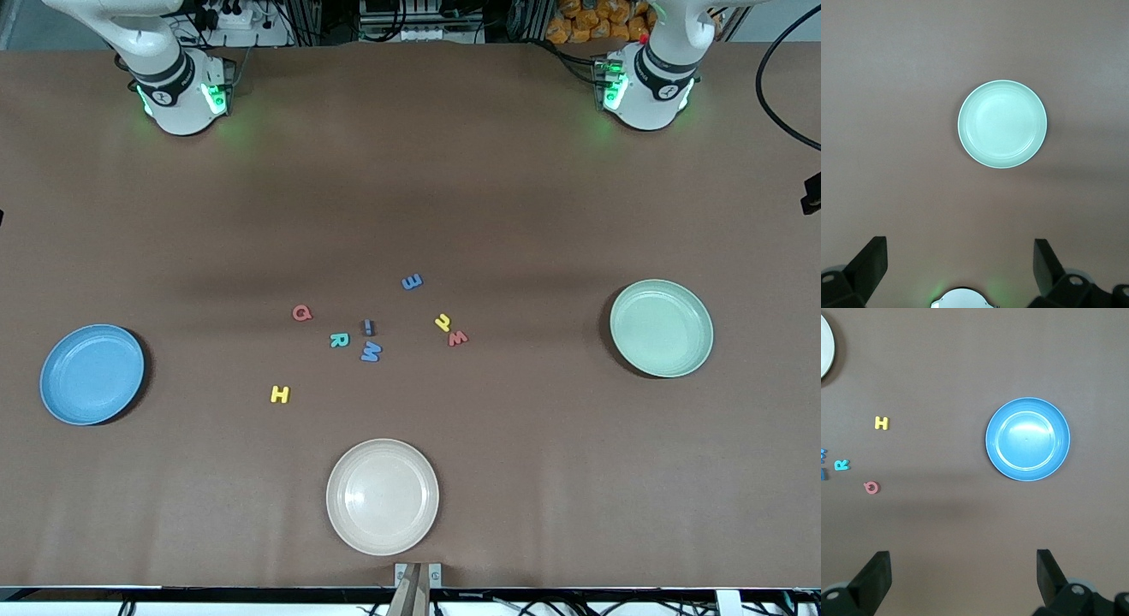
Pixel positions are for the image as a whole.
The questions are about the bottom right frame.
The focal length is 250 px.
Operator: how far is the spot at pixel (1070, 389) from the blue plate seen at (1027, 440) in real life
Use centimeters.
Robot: Around 15.6 centimeters.
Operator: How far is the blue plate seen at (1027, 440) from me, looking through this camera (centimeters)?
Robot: I'd say 60.0 centimeters.
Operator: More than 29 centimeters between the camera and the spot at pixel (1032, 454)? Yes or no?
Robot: yes
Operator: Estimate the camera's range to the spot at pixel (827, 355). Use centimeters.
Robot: Estimated at 61.7 centimeters.
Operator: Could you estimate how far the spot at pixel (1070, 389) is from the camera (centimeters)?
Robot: 58.7 centimeters.
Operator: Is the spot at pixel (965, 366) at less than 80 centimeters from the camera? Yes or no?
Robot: yes
